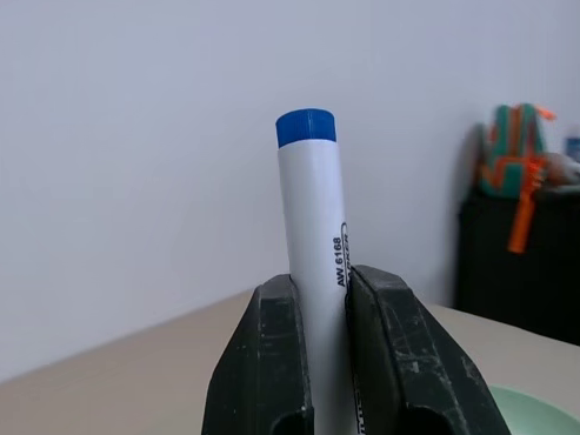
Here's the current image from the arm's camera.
1. What's the distance to the point at [222, 415] from the camera position?
a. 61mm b. 32mm
a.
2. What's the distance to the point at [40, 352] from the camera position?
a. 277mm b. 508mm
b.
3. What's the distance to the point at [305, 419] from the camera position?
a. 261mm b. 96mm c. 59mm d. 159mm
c.
